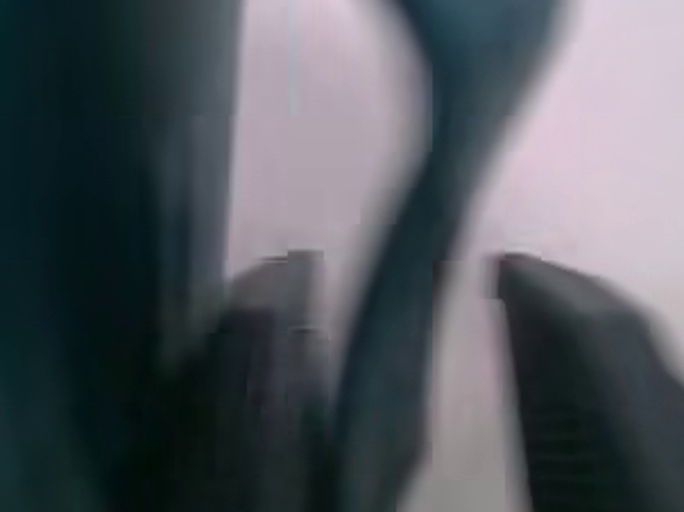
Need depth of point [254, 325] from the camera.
approximately 74 millimeters

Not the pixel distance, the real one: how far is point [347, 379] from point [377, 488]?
approximately 11 millimeters

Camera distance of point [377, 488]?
approximately 80 millimeters

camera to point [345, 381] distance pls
approximately 76 millimeters

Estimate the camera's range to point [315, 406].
approximately 71 millimeters

